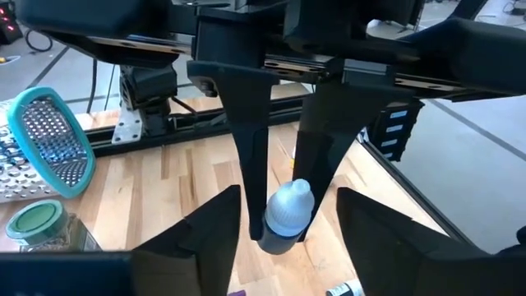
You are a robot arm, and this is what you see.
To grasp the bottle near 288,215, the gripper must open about 0.017m.
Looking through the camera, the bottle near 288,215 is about 0.096m away.
